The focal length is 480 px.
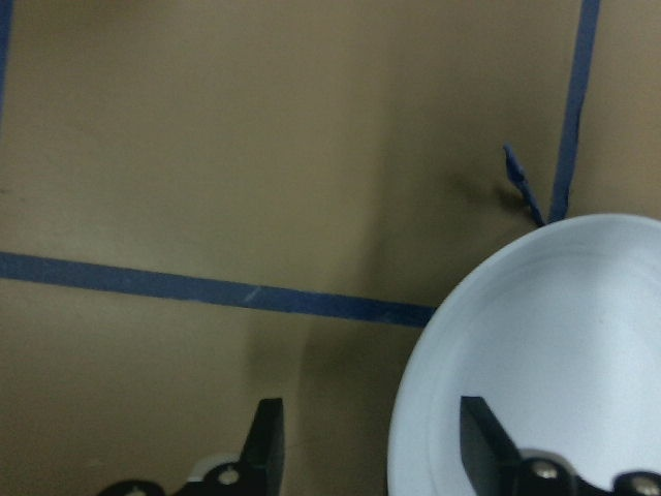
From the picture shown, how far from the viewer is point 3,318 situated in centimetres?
18.3

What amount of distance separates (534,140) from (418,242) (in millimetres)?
73

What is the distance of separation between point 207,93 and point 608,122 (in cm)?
18.7

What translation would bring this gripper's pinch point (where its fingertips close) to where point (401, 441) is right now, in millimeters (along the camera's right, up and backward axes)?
(15, -19, -32)

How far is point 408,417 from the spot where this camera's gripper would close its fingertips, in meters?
0.043

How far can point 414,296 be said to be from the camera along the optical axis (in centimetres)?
21.6

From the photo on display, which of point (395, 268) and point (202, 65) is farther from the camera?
point (395, 268)

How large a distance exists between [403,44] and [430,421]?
0.542ft

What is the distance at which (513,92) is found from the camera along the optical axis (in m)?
0.219

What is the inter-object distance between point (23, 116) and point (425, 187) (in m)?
0.163

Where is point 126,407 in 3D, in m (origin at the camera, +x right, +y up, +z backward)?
(-0.084, -0.064, -0.194)

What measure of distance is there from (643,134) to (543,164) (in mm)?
57

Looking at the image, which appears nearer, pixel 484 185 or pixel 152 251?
pixel 152 251

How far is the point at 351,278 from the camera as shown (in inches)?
8.24

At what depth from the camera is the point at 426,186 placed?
214mm

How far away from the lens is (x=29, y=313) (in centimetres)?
18.5

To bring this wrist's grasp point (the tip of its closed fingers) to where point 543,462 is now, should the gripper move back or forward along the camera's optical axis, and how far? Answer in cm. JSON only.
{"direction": "back", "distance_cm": 5.0}

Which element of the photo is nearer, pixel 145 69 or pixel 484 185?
pixel 145 69

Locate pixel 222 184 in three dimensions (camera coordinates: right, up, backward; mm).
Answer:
(-45, 27, -196)

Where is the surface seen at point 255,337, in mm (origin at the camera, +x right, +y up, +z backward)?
(-33, -37, -202)

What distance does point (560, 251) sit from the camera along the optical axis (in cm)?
21.1

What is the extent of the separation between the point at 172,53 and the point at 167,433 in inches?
6.06

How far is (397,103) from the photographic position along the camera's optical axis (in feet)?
0.685

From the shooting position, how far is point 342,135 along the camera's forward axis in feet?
0.672

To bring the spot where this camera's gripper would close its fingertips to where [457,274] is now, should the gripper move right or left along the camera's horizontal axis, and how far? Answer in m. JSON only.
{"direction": "right", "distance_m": 0.044}
